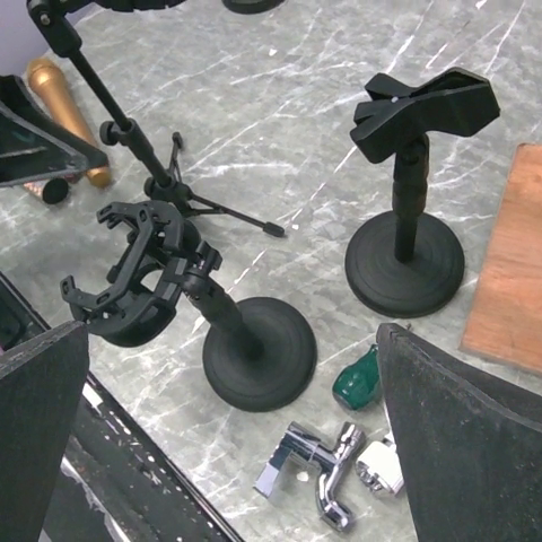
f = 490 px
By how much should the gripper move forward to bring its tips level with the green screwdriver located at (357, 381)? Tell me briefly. Roughly 11 cm.
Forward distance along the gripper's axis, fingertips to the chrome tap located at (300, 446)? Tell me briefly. About 7 cm along the axis.
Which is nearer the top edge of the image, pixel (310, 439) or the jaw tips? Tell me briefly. The jaw tips are nearer the top of the image than pixel (310, 439).
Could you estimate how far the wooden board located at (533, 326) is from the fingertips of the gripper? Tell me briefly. About 36 cm straight-line.
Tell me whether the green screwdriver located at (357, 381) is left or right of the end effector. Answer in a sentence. Pretty sure it's right.
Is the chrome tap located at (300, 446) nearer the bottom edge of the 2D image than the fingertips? Yes.
